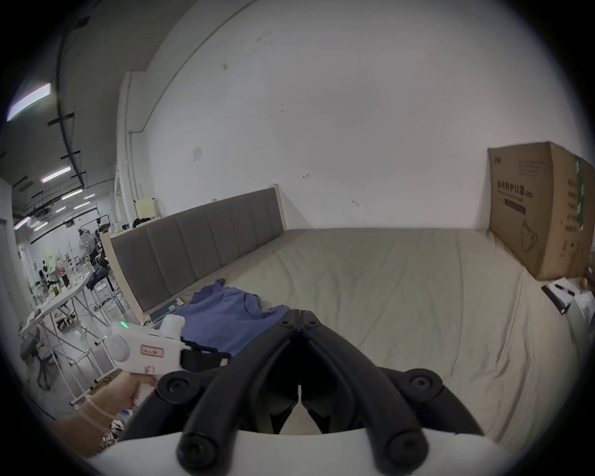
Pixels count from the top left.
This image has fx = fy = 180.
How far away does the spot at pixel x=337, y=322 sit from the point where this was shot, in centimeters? 41.4 centimeters
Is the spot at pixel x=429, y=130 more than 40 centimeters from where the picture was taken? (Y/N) Y
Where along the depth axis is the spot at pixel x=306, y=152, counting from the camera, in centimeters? 114.6 centimeters
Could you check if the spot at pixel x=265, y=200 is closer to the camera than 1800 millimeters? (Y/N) Y
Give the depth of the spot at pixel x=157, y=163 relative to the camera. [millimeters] 2449 millimeters
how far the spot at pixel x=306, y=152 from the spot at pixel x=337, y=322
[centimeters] 109.8 centimeters
